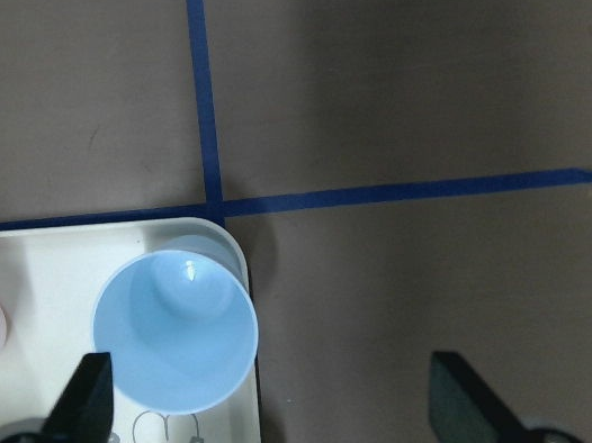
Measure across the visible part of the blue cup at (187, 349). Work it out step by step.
True size ≈ 8.3 cm
Edge pixels: (142, 255), (214, 405)
Size in the image = √((214 − 142)² + (405 − 255)²) = 166 px
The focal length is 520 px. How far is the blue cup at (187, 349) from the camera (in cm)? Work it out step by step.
Distance = focal length × true size / size in the image = 520 × 8.3 / 166 = 26.0 cm
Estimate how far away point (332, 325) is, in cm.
28.7
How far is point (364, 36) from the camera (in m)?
0.270
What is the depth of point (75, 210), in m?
0.286
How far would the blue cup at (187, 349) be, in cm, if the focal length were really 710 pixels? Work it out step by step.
Distance = focal length × true size / size in the image = 710 × 8.3 / 166 = 35.5 cm
